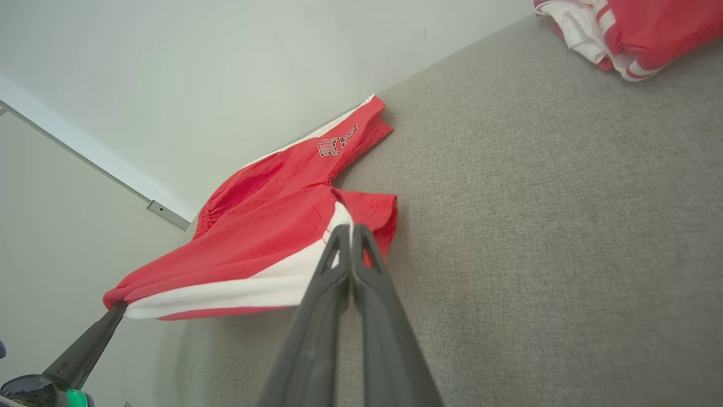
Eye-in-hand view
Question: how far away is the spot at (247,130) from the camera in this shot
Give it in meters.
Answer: 0.73 m

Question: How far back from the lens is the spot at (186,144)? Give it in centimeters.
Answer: 84 cm

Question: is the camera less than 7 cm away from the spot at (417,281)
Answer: no

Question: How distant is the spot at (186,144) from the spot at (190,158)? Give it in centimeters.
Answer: 6 cm

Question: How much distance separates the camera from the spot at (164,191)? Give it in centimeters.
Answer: 109 cm

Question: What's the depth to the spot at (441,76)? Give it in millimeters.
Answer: 305 mm

